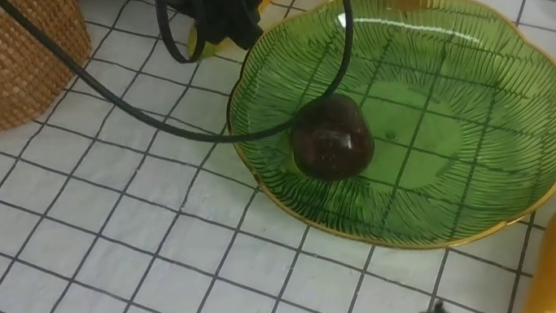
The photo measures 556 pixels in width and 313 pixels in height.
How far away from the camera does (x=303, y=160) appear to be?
20.93 inches

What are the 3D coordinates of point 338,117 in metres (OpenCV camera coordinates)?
(0.042, -0.027, 0.522)

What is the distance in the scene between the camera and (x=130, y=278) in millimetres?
518

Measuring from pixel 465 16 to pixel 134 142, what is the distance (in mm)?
287

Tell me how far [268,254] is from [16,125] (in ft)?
0.802

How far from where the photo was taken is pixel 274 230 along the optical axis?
538mm

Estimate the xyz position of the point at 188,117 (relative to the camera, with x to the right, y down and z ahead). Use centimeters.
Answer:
(-7.4, -3.2, 60.6)

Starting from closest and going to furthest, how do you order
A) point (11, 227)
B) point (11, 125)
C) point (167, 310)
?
point (167, 310), point (11, 227), point (11, 125)

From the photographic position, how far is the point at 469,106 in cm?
60.5

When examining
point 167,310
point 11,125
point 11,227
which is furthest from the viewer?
point 11,125

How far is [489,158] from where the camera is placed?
57.4 cm

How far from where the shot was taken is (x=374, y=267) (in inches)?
20.38

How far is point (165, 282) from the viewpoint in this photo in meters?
0.516

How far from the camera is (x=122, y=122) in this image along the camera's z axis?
0.605m

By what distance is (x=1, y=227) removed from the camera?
54.7 centimetres

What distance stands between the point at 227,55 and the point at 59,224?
0.210 meters

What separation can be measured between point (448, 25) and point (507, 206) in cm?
17.1

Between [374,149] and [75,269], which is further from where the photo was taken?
[374,149]

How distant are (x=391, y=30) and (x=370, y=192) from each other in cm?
15.7

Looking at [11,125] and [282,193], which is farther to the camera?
[11,125]

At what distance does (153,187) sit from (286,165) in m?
0.104

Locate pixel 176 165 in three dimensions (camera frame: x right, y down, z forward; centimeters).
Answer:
(-8.0, 0.7, 57.6)

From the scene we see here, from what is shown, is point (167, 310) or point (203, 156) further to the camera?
point (203, 156)
